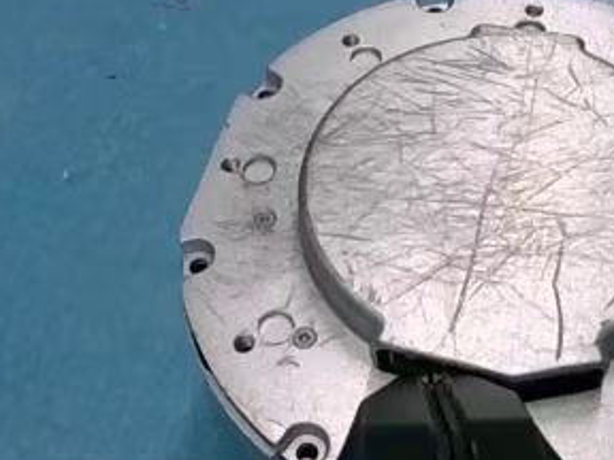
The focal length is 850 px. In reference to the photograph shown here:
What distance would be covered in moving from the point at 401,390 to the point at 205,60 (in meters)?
0.127

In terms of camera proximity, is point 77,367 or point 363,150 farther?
point 77,367

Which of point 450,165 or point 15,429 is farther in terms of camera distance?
point 15,429

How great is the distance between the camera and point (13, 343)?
0.161 meters

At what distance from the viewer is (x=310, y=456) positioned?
105 millimetres

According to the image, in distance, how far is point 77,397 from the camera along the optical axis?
154 millimetres

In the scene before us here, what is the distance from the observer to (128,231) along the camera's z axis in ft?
0.573

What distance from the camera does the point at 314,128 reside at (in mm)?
133

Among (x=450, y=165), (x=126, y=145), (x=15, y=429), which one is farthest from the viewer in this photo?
(x=126, y=145)

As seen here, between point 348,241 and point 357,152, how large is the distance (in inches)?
0.63

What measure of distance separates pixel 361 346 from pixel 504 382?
1.9 cm

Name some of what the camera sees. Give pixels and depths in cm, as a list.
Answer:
- lid (497,201): 11.5 cm

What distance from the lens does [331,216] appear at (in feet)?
0.380

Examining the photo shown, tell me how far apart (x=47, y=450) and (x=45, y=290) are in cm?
3.3

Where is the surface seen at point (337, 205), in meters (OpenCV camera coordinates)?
(0.004, -0.003, 0.117)

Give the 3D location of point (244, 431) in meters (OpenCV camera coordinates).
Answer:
(-0.008, 0.026, 0.106)

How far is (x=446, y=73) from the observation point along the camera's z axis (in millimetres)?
131

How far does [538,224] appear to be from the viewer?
112mm
